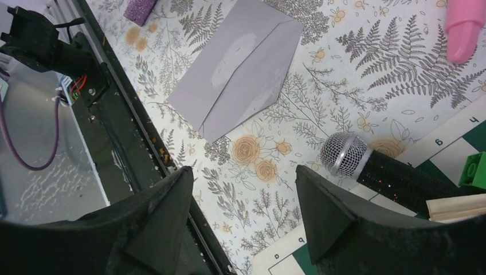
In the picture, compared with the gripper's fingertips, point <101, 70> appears higher.
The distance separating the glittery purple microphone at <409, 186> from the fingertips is 17.7 cm.
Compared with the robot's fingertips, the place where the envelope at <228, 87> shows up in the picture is higher.
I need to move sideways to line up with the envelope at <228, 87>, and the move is 2.6 cm left.
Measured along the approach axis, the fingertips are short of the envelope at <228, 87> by 22.4 cm.
